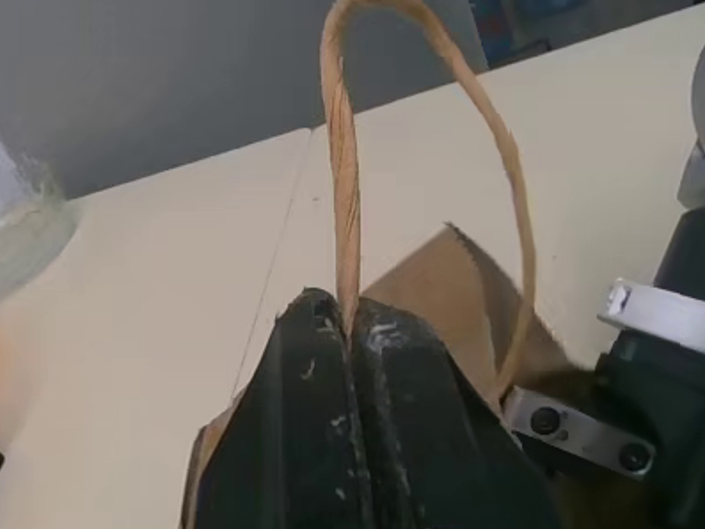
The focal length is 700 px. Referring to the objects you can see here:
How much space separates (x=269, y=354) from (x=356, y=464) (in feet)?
0.065

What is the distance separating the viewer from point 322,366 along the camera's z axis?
73 millimetres

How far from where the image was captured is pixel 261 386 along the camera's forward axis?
0.072 metres

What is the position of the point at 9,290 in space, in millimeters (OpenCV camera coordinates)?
(-305, 23, 597)

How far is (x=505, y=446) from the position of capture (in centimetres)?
6.7

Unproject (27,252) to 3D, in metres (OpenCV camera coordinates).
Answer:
(-0.292, -0.010, 0.603)

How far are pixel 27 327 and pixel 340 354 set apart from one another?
0.534 m

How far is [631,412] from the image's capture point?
175 mm

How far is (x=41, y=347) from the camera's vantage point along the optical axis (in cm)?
51.3

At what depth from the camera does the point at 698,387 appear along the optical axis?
16.7 cm

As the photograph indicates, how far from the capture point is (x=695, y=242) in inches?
7.41

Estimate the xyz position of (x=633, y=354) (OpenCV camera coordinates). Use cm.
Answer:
(6.8, 2.2, 17.7)

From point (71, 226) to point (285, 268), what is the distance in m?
0.290

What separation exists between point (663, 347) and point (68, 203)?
651 millimetres

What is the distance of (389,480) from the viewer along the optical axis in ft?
0.206

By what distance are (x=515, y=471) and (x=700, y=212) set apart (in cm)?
15.6

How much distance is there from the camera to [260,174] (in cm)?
59.4
